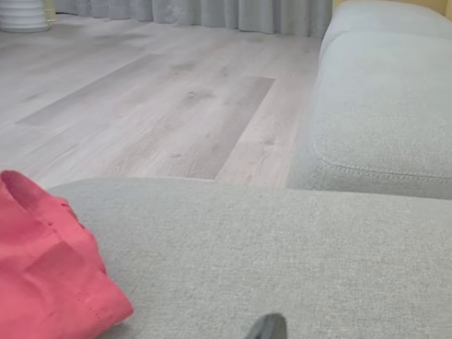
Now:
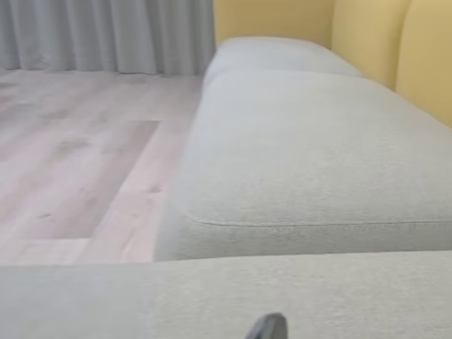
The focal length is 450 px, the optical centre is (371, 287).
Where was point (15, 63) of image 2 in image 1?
[148, 15]
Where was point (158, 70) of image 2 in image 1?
[275, 30]
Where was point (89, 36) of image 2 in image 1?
out of view
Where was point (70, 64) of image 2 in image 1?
[196, 20]
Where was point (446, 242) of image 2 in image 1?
out of view
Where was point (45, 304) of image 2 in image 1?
[231, 206]
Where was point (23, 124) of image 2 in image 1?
[156, 73]
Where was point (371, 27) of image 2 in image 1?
out of view
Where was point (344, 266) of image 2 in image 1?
out of view
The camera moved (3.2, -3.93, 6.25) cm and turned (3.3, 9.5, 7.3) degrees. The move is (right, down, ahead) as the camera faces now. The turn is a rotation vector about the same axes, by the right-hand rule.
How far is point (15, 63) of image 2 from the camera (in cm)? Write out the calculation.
Same point in image 1: (148, 15)
Lens distortion: too large to triangulate
Depth ≈ 294.3 cm
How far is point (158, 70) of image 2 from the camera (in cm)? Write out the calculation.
Same point in image 1: (275, 30)
Lens distortion: small
With the camera's turn undone = (275, 30) rotated by (-3.3, -9.5, -7.3) degrees = (166, 69)
Shift in x = 166 − 158 = 8 px, too small to triangulate
Depth ≈ 320.2 cm
